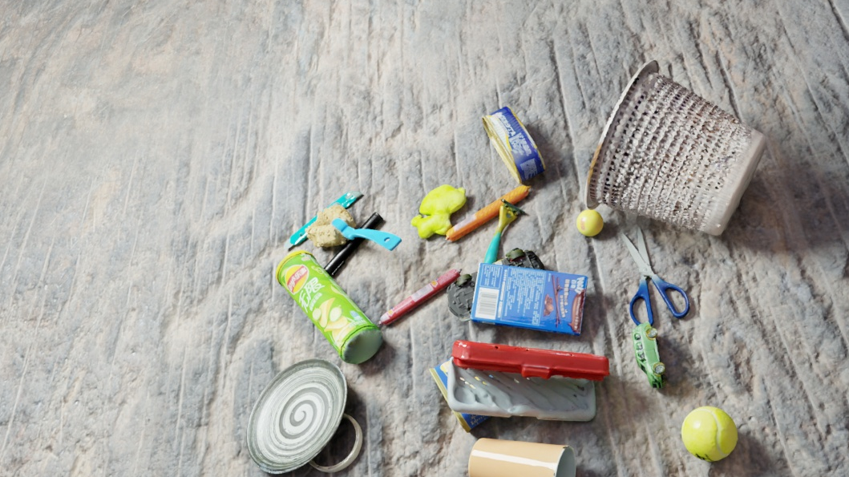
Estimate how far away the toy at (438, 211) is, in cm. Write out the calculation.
Opposite edges: (452, 186), (422, 238)
True span parallel to the image plane ≈ 10.0 cm
Span in pixels = √((452 - 422)² + (238 - 186)²) = 60 px
Focal length ≈ 740 px
Depth = focal length × true span / span in pixels = 740 × 10.0 / 60 = 123.3 cm
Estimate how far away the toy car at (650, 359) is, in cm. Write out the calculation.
Opposite edges: (641, 323), (656, 388)
True span parallel to the image plane ≈ 8.9 cm
Span in pixels = √((656 - 641)² + (388 - 323)²) = 67 px
Depth = focal length × true span / span in pixels = 740 × 8.9 / 67 = 98.3 cm
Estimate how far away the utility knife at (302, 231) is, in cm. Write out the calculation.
Opposite edges: (285, 247), (359, 191)
True span parallel to the image plane ≈ 16.0 cm
Span in pixels = √((359 - 285)² + (247 - 191)²) = 93 px
Depth = focal length × true span / span in pixels = 740 × 16.0 / 93 = 127.3 cm
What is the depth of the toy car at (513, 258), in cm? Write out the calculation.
Opposite edges: (448, 309), (534, 252)
True span parallel to the image plane ≈ 15.2 cm
Span in pixels = √((534 - 448)² + (309 - 252)²) = 103 px
Depth = focal length × true span / span in pixels = 740 × 15.2 / 103 = 109.2 cm
